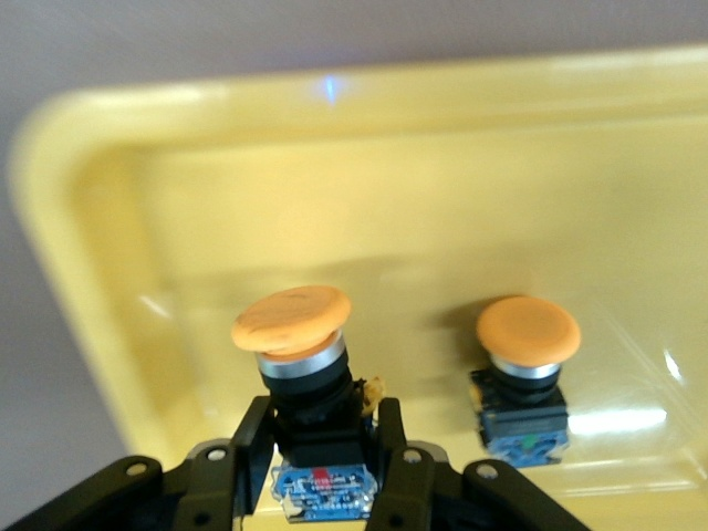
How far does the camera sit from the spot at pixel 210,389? approximately 21.3 centimeters
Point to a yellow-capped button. 301,371
